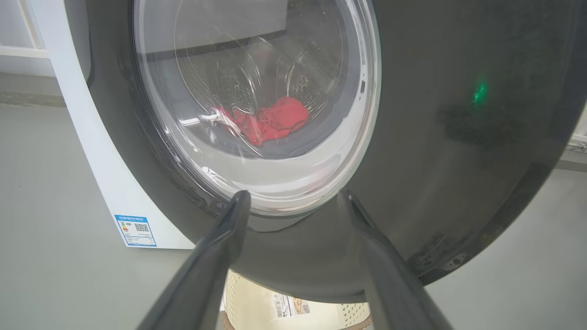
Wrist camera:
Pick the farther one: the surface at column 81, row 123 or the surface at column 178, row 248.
The surface at column 178, row 248
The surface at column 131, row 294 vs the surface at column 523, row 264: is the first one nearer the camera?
Yes
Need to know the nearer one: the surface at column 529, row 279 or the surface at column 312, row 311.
The surface at column 312, row 311
